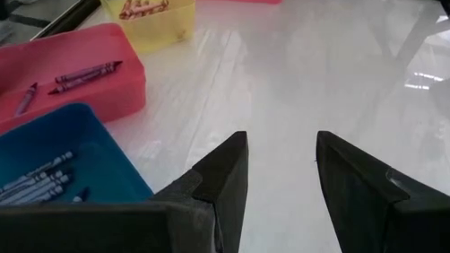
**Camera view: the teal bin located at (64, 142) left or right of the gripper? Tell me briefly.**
Left.

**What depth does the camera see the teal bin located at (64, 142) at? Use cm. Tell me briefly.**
About 32.5 cm from the camera.

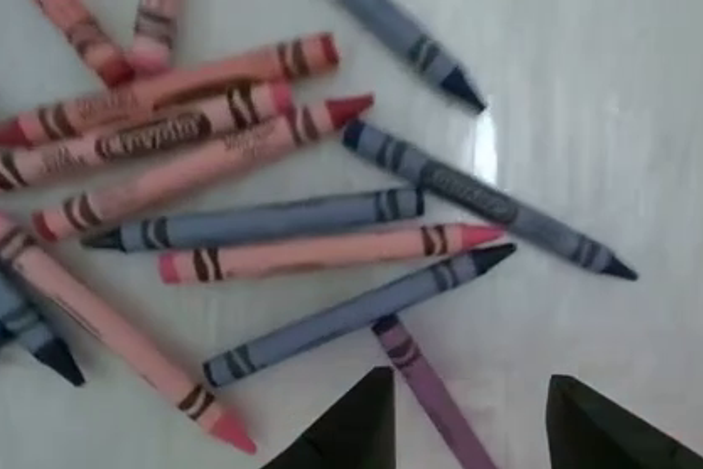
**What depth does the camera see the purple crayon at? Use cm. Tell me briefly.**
About 13.9 cm from the camera.

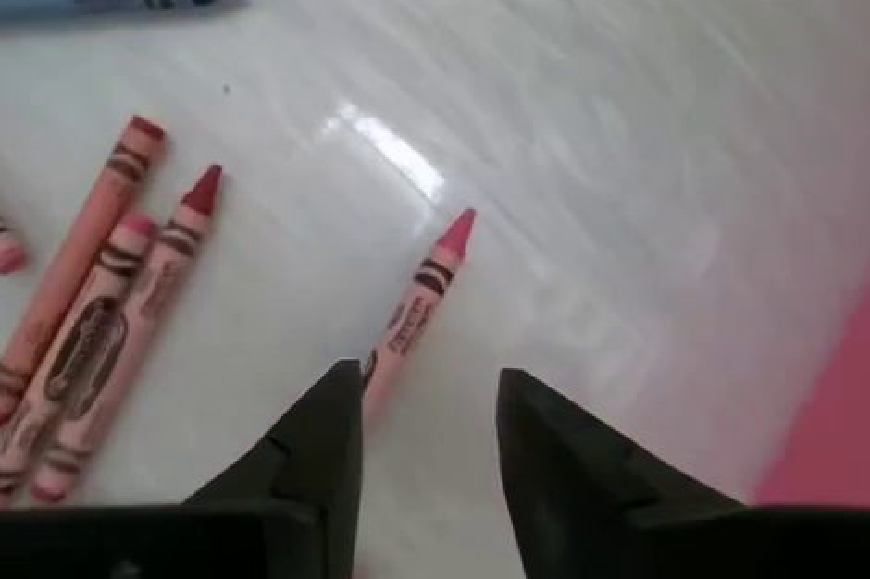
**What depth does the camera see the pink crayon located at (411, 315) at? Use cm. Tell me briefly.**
About 13.5 cm from the camera.

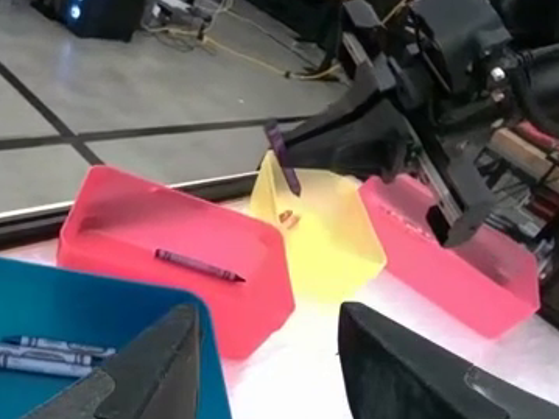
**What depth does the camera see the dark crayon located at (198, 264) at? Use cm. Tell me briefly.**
About 48.1 cm from the camera.

